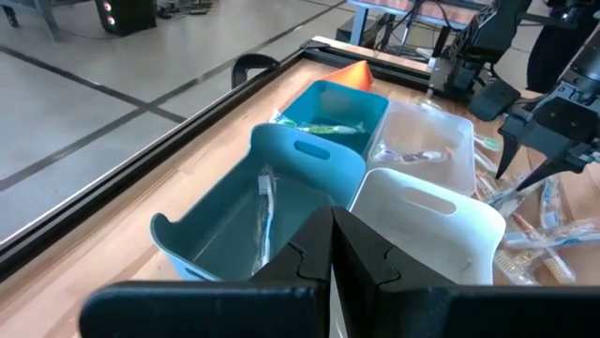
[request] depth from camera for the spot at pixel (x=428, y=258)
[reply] 33.8 centimetres.
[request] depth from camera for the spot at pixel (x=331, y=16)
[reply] 426.1 centimetres.
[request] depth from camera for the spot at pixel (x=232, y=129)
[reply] 49.3 centimetres.
